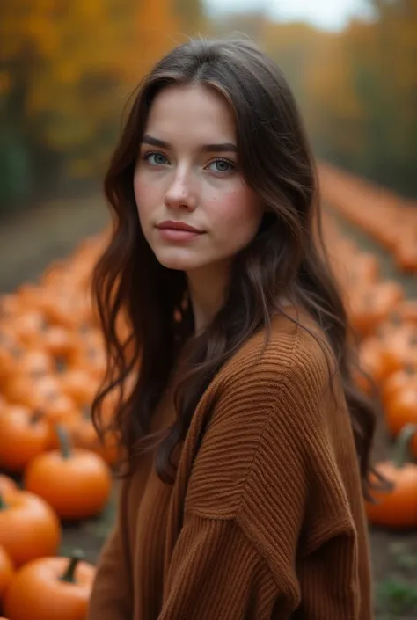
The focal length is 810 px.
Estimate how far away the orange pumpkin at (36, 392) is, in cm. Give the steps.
Edges: (3, 393), (61, 390)
True span ≈ 29.6 cm
Apparent span = √((61 − 3)² + (393 − 390)²) = 58 px
Distance = focal length × true span ÷ apparent span = 810 × 29.6 ÷ 58 = 413.4 cm
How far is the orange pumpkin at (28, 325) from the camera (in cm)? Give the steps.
Edges: (29, 309), (30, 345)
True span ≈ 24.7 cm
Apparent span = √((30 − 29)² + (345 − 309)²) = 36 px
Distance = focal length × true span ÷ apparent span = 810 × 24.7 ÷ 36 = 555.8 cm
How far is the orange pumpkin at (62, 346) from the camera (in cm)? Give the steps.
Edges: (41, 342), (79, 342)
True span ≈ 25.7 cm
Apparent span = 79 − 41 = 38 px
Distance = focal length × true span ÷ apparent span = 810 × 25.7 ÷ 38 = 547.8 cm
